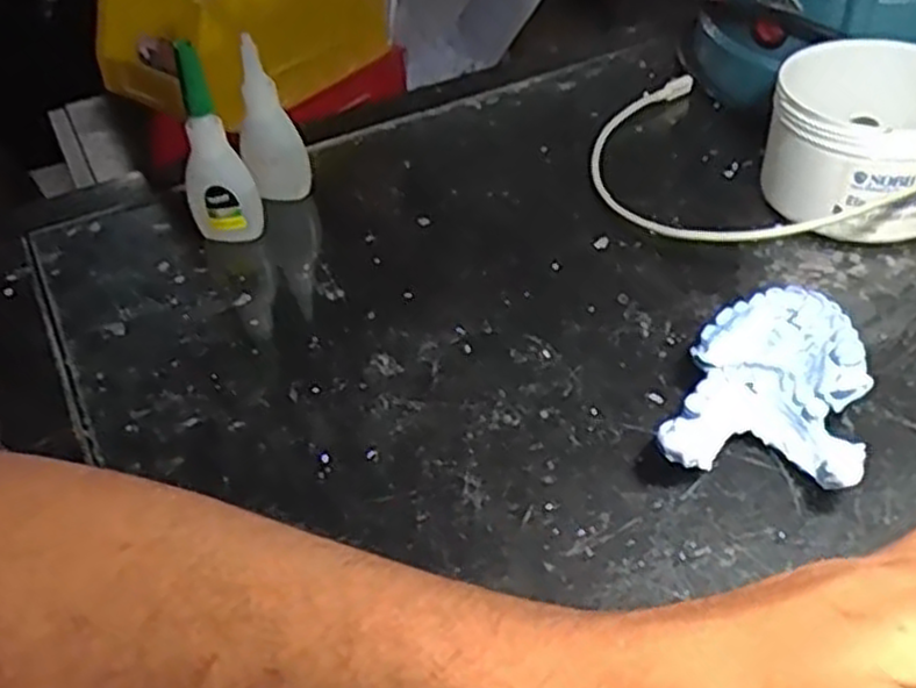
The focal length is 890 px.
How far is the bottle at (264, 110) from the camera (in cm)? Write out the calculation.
Edge pixels: (240, 39), (311, 186)
Actual size ≈ 8.4 cm
Size in the image = √((311 - 240)² + (186 - 39)²) = 163 px
Distance from the camera = focal length × actual size / size in the image = 890 × 8.4 / 163 = 45.9 cm
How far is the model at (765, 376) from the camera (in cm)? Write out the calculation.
Edge pixels: (658, 445), (865, 445)
Actual size ≈ 7.8 cm
Size in the image = 865 - 658 = 207 px
Distance from the camera = focal length × actual size / size in the image = 890 × 7.8 / 207 = 33.5 cm
